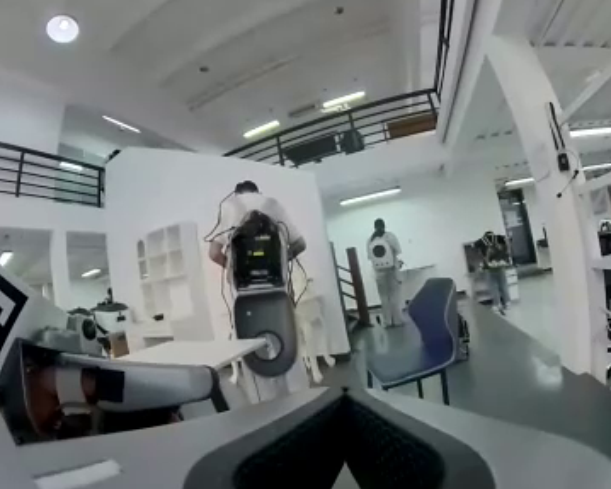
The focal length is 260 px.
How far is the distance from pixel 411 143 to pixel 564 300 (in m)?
3.38

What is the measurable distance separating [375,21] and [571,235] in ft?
18.58

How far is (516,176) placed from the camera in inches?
169.02

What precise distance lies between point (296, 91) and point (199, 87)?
2505 mm

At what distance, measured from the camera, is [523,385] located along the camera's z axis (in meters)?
1.13

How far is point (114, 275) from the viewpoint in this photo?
379.0cm

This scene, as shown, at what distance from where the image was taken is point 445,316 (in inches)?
41.45

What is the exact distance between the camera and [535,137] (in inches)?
45.28

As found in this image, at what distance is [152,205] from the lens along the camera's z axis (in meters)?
3.57

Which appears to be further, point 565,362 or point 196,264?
point 196,264

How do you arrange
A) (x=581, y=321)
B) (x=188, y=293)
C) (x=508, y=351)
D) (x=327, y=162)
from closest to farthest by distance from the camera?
(x=581, y=321), (x=508, y=351), (x=188, y=293), (x=327, y=162)

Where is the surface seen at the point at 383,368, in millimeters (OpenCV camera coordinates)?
(384, 632, 1178)

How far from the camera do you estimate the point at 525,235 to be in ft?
15.34

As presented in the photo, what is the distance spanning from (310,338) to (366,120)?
3825mm

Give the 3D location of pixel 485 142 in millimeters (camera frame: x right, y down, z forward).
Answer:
(2901, -1744, 3468)

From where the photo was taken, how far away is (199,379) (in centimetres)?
15.5

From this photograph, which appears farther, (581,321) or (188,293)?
(188,293)

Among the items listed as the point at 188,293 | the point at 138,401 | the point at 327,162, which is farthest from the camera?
the point at 327,162

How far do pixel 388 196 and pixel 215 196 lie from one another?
10.596 feet

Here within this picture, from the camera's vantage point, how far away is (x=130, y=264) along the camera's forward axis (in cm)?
365.7

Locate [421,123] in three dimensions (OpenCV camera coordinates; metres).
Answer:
(1.903, -2.092, 3.886)

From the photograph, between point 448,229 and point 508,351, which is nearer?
point 508,351

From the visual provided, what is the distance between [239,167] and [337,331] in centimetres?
222.8
